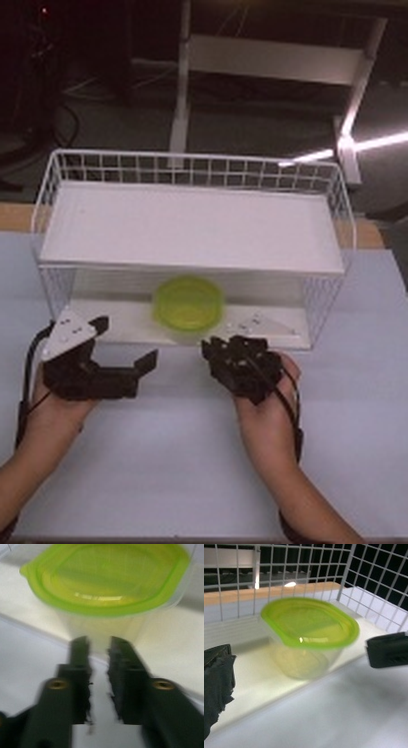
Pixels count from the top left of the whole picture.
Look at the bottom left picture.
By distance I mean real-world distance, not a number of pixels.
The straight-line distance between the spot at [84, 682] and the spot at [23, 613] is 15.4 centimetres.
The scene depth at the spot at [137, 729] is 14.5 centimetres.
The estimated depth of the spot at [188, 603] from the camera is 19.8 centimetres.
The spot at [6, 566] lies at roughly 25.5 centimetres from the camera.
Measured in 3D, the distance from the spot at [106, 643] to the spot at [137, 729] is 7.3 centimetres.
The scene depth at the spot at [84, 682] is 7.7 centimetres.
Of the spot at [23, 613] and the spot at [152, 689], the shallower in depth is the spot at [152, 689].
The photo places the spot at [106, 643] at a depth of 17.9 centimetres.
